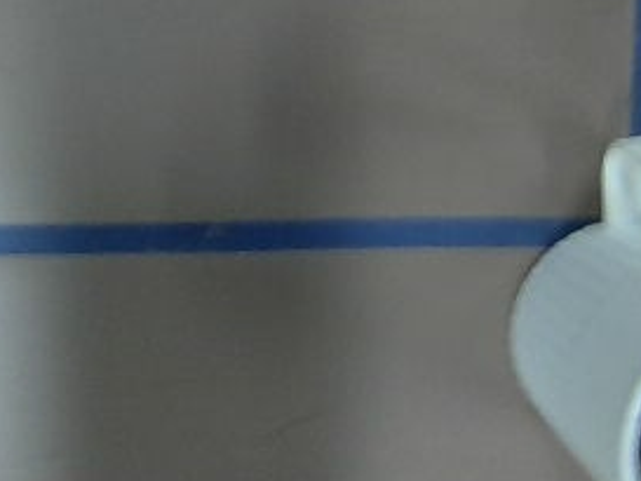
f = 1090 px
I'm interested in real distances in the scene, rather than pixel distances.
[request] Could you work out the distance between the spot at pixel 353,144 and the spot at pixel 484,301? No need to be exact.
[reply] The spot at pixel 484,301 lies at a distance from the spot at pixel 353,144 of about 3 inches.
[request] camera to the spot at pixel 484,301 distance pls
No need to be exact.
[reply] Along the camera's viewing axis, the spot at pixel 484,301 is 16 inches out.
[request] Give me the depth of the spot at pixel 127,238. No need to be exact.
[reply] In this image, the depth of the spot at pixel 127,238 is roughly 15 inches.
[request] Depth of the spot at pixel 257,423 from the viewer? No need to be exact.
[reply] The spot at pixel 257,423 is at a depth of 16 inches.
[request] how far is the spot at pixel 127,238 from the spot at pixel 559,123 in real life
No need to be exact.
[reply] The real-world distance between the spot at pixel 559,123 and the spot at pixel 127,238 is approximately 6 inches.
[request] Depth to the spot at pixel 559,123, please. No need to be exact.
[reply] In this image, the depth of the spot at pixel 559,123 is roughly 15 inches.
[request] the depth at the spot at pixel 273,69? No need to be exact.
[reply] The depth at the spot at pixel 273,69 is 15 inches.
